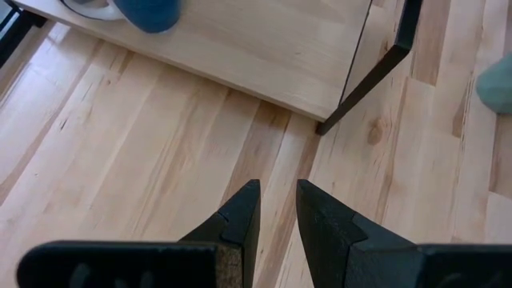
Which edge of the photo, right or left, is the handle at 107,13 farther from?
right
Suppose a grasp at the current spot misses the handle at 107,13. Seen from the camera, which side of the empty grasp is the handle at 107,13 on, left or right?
left
